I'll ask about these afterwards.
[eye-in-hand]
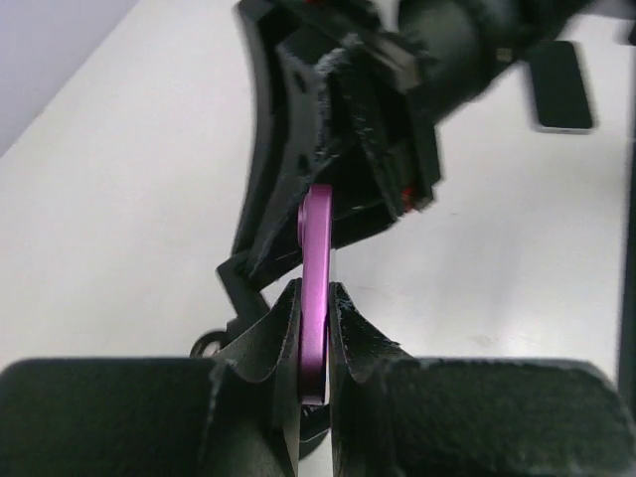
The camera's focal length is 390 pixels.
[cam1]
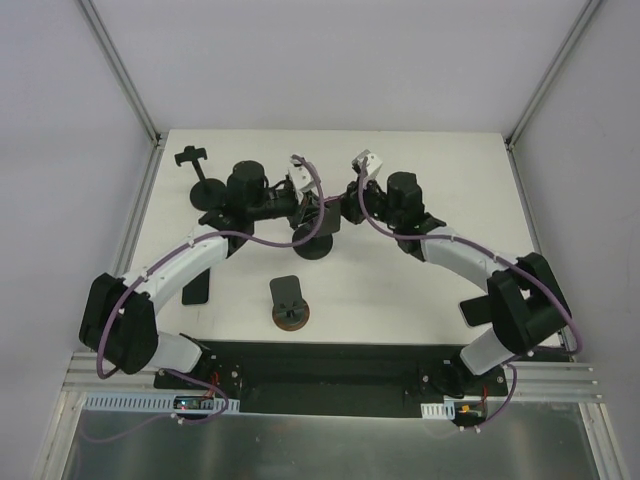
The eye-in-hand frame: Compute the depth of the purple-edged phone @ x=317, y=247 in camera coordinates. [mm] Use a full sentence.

The purple-edged phone @ x=317, y=247 sits 118 millimetres from the camera.

